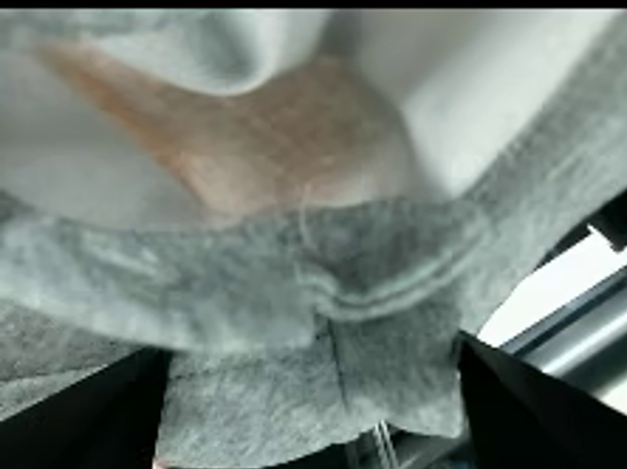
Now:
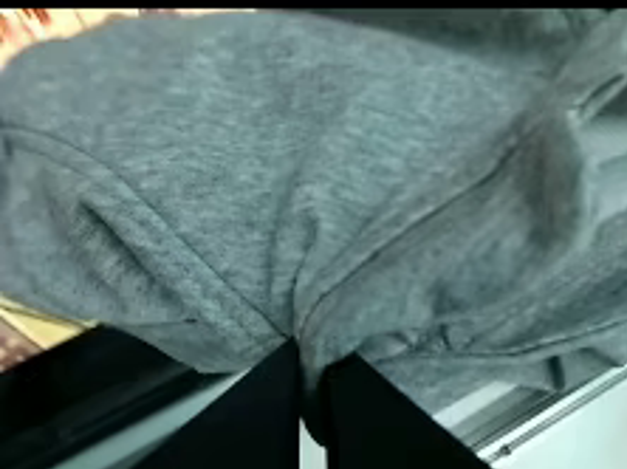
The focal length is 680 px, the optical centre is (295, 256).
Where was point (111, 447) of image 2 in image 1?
out of view
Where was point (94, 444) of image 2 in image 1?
out of view
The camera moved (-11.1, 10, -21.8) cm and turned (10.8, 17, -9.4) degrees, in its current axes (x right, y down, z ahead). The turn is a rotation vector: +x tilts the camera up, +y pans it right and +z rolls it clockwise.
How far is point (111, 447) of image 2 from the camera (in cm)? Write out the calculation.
Same point in image 1: out of view, so can't triangulate
Depth by eye ≈ 36.4 cm
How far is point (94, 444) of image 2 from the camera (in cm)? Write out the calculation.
Same point in image 1: out of view, so can't triangulate
Depth by eye ≈ 36.2 cm
